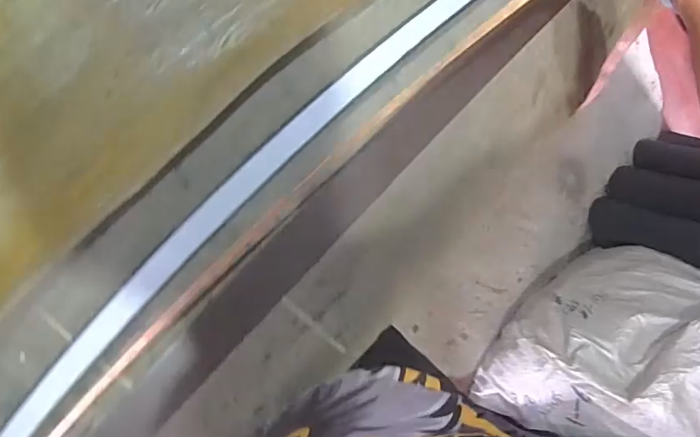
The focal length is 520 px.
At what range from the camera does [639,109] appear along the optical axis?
186.3 centimetres

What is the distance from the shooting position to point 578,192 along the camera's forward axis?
5.690ft

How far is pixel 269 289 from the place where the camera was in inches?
18.69

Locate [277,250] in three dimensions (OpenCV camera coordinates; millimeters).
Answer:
(-66, 29, 470)

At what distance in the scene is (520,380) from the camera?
143.3cm

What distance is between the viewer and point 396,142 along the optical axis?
0.500 meters

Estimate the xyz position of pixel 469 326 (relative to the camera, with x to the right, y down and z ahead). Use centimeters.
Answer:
(37.7, 34.6, 159.4)

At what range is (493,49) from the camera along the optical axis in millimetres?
525

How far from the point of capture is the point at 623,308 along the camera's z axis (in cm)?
130.9

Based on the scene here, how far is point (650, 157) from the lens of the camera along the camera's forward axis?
68.73 inches

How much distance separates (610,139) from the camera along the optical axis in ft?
5.936

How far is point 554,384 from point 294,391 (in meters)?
1.130

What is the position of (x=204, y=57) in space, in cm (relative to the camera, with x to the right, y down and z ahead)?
(-12.7, -13.8, 41.8)
